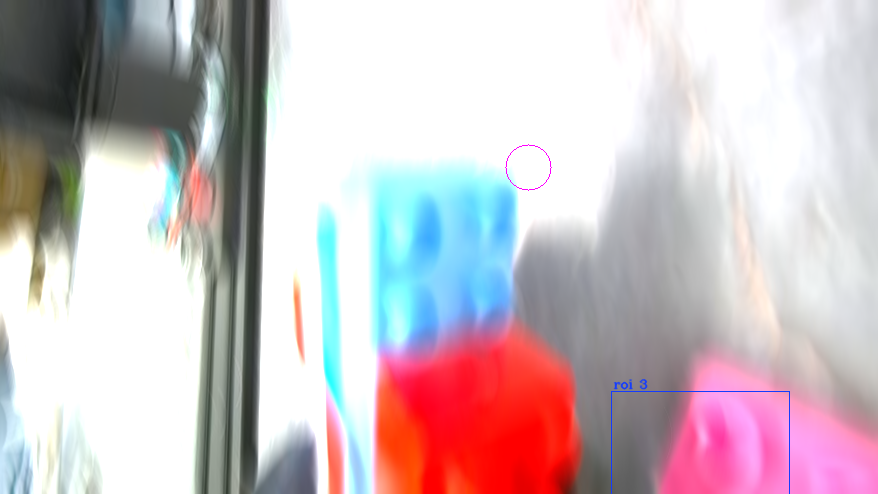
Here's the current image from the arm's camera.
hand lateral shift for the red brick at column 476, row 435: right: 0.7 centimetres
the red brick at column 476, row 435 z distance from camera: 6.5 centimetres
